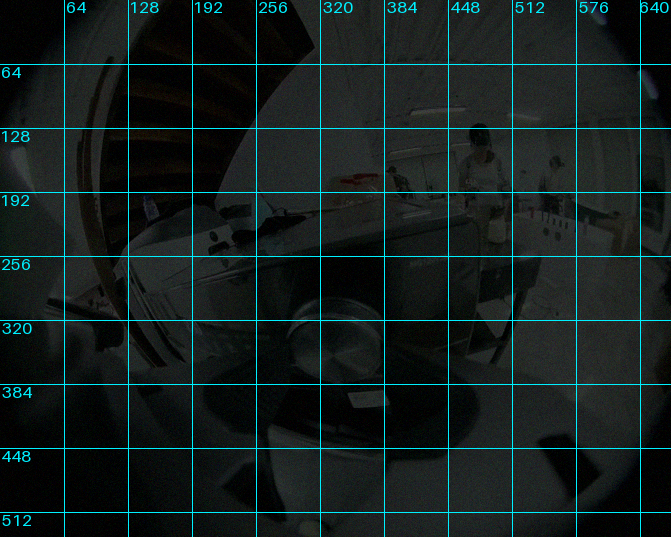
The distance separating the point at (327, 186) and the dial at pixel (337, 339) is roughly 157cm.
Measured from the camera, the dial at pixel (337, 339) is 9cm away.
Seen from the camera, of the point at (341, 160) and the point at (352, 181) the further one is the point at (341, 160).
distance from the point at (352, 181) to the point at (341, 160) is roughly 81cm
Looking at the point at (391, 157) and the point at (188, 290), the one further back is the point at (391, 157).
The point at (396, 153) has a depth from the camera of 484cm.
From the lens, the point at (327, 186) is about 143cm away.
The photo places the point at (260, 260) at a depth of 10cm.
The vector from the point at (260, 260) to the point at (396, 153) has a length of 662cm.
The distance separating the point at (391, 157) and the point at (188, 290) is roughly 658cm.
